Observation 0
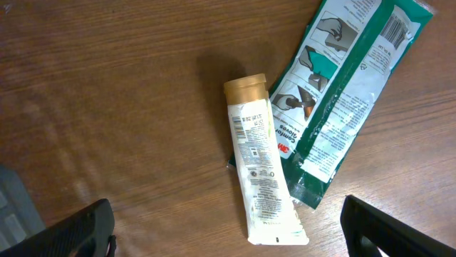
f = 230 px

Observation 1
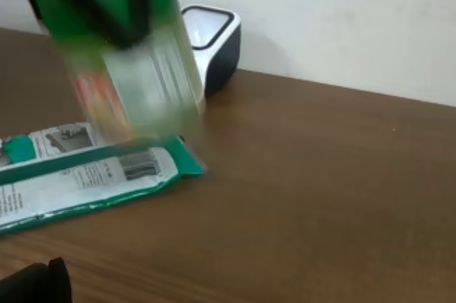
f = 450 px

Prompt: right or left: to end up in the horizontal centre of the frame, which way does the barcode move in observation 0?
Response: Left

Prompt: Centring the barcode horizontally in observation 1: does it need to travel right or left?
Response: Right

